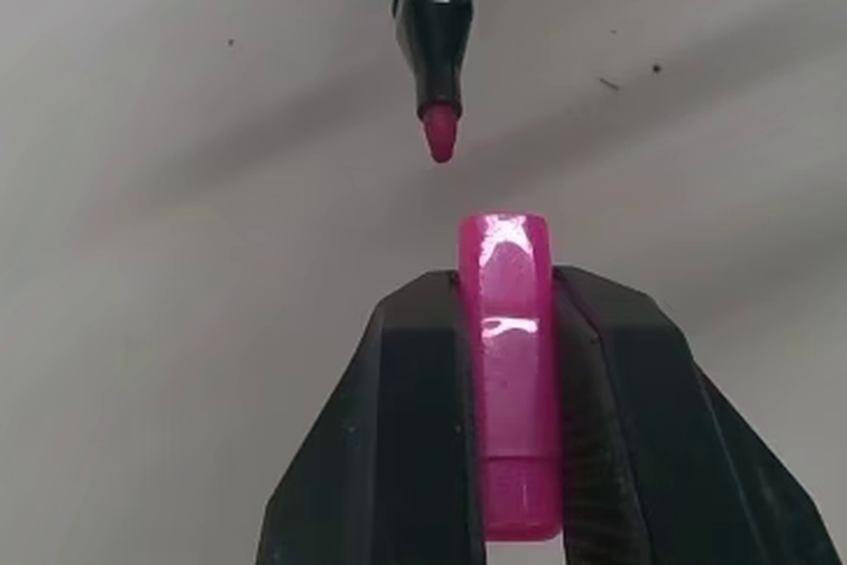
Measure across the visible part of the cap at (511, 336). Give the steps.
Physical size: about 3.3 cm
Edges: (500, 215), (531, 541)
Size in the image = sqrt((531 - 500)^2 + (541 - 215)^2) = 327 px
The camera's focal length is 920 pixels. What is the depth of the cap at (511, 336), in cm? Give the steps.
Depth = focal length * physical size / size in the image = 920 * 3.3 / 327 = 9.3 cm
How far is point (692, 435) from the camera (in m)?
0.067
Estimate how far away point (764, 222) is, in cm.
16.2
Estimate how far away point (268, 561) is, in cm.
6.4
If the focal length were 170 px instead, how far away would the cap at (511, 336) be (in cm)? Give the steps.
Depth = focal length * physical size / size in the image = 170 * 3.3 / 327 = 1.7 cm
